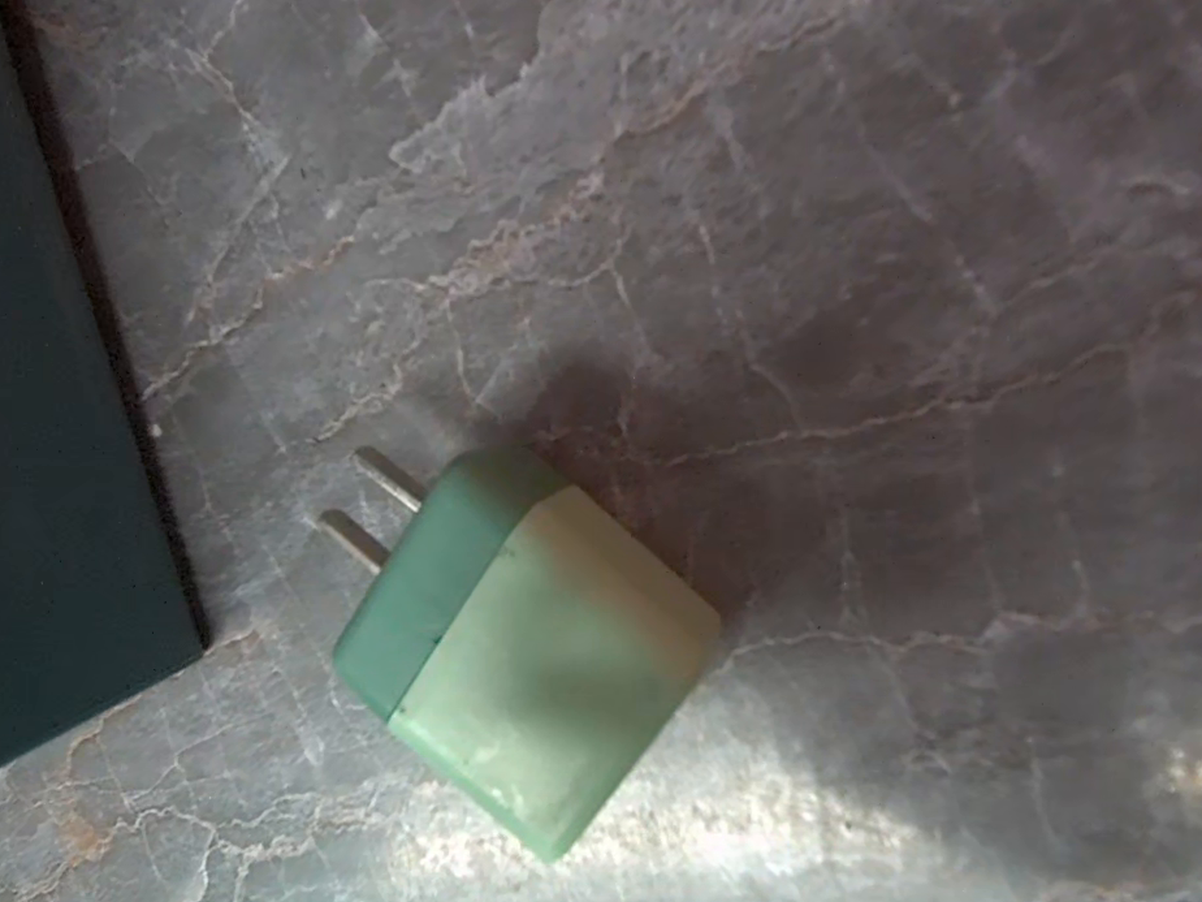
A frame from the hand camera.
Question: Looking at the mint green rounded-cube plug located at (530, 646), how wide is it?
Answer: approximately 0.044 metres

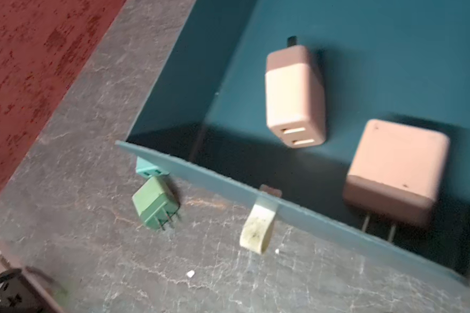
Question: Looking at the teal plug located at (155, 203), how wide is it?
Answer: approximately 0.046 metres

